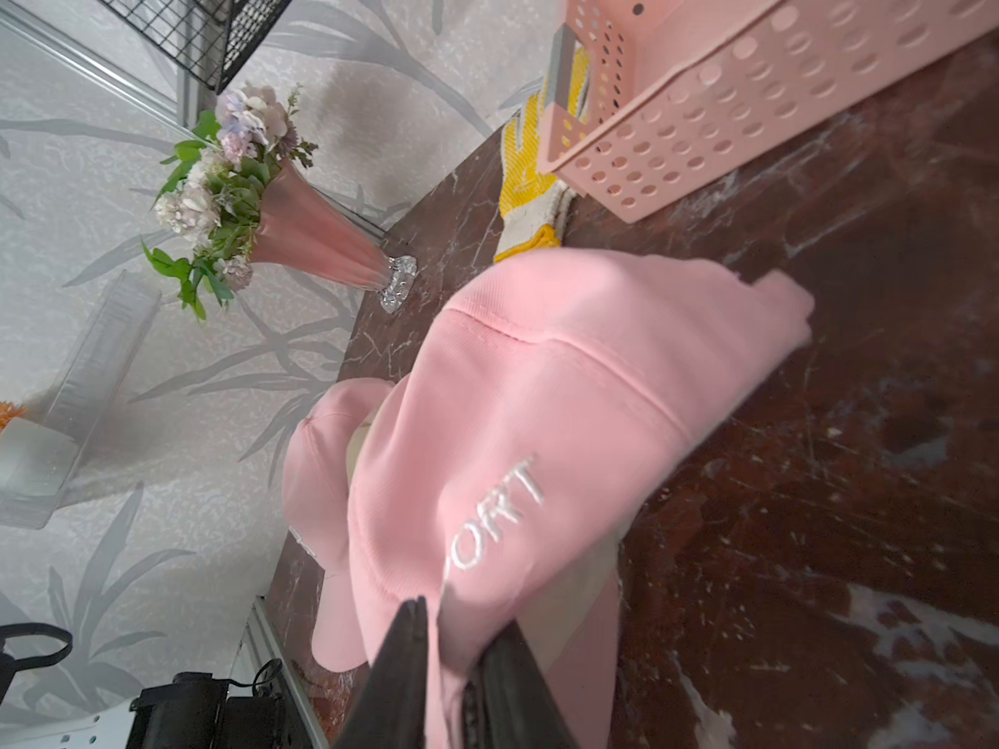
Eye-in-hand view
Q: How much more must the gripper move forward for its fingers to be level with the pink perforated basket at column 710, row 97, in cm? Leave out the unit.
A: 19.2
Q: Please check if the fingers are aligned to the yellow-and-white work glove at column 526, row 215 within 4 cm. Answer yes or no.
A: no
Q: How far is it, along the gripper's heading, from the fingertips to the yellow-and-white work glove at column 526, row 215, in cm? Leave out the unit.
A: 36.7
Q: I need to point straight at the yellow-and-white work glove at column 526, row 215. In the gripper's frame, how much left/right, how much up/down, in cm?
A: right 6.9; up 3.7
